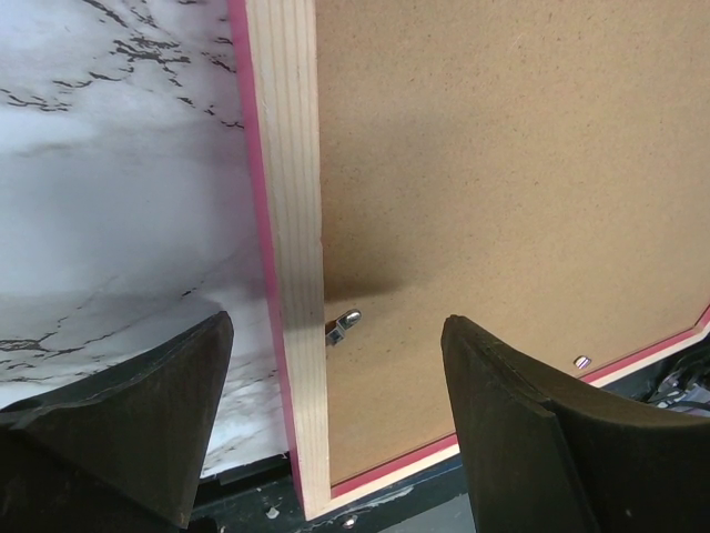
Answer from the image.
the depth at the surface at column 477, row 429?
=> 10.8cm.
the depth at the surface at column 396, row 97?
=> 12.5cm.
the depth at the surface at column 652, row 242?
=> 23.7cm.
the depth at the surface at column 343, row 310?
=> 16.5cm.
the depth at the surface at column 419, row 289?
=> 17.6cm.
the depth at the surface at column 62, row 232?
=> 11.1cm.
